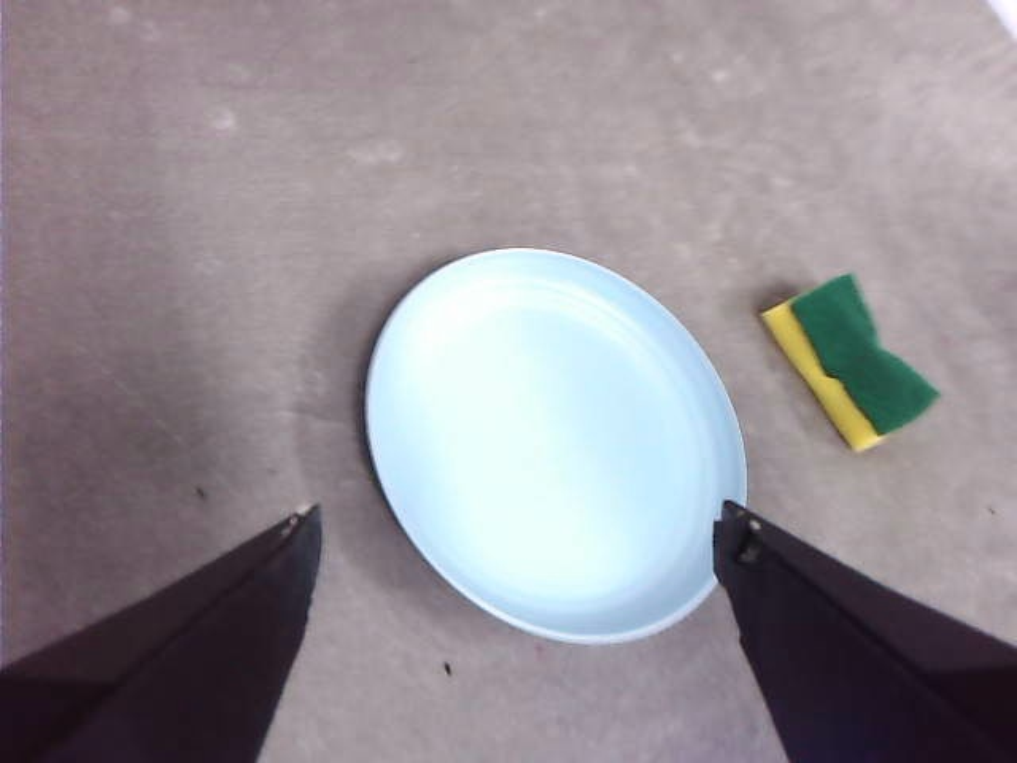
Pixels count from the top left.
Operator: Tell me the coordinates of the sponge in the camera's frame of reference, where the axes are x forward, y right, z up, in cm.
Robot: [43.5, 21.0, -0.7]
